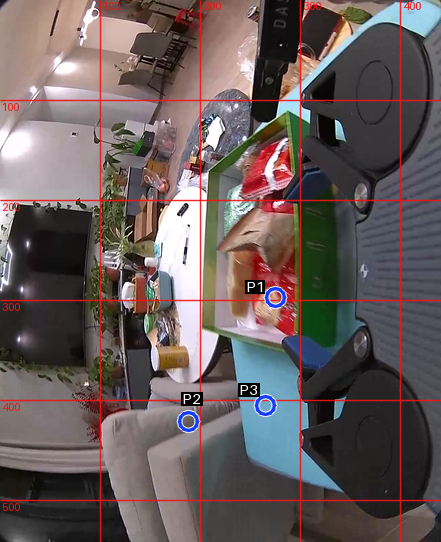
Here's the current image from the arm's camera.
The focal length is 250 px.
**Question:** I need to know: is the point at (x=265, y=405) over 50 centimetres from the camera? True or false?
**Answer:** False.

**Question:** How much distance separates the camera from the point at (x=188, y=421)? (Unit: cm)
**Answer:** 46.0 centimetres.

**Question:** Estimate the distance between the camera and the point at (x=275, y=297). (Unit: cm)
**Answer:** 28.2 centimetres.

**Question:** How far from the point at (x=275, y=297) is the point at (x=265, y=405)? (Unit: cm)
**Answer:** 19.5 centimetres.

